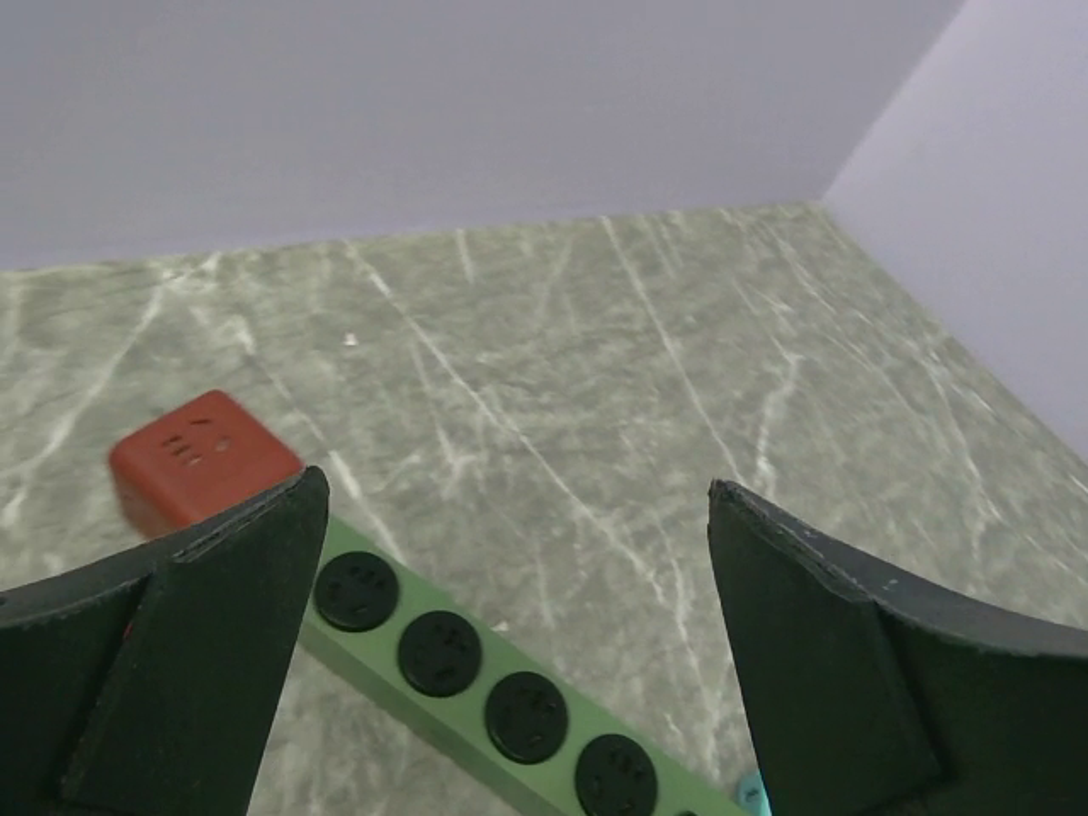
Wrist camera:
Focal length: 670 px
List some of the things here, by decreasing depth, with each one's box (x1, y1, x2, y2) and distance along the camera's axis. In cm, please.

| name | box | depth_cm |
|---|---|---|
| green block with black circles | [301, 518, 745, 816] | 27.9 |
| red block | [109, 389, 304, 539] | 27.2 |
| teal plastic object | [301, 518, 746, 816] | 27.1 |

